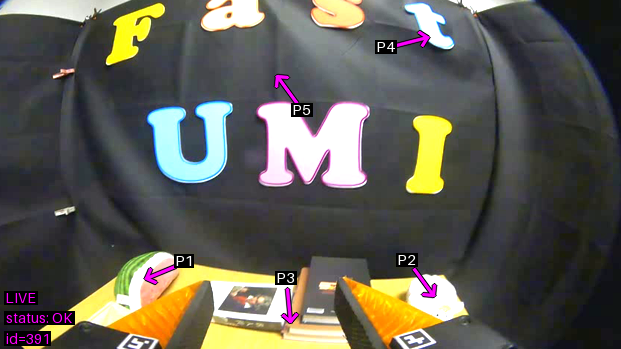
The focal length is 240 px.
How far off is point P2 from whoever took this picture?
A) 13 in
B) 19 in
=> B) 19 in
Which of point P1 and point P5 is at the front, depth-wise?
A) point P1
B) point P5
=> A) point P1
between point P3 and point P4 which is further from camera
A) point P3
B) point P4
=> B) point P4
